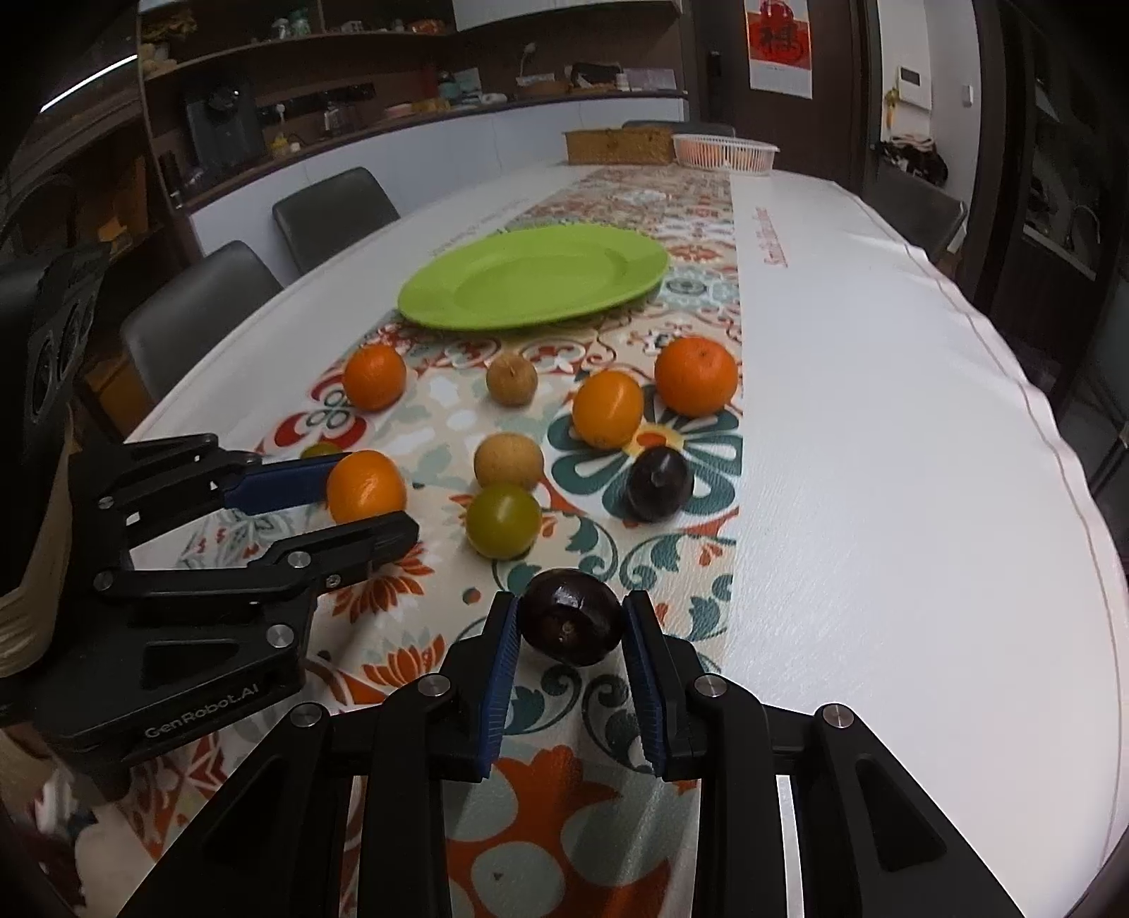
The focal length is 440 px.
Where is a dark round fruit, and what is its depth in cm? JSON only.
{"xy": [570, 616], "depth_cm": 11.1}
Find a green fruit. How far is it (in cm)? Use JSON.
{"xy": [503, 517], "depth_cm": 15.5}
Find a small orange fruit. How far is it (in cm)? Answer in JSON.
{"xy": [696, 371], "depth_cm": 18.8}
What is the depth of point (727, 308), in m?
0.285
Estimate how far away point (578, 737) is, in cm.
11.9
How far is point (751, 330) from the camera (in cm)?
26.3
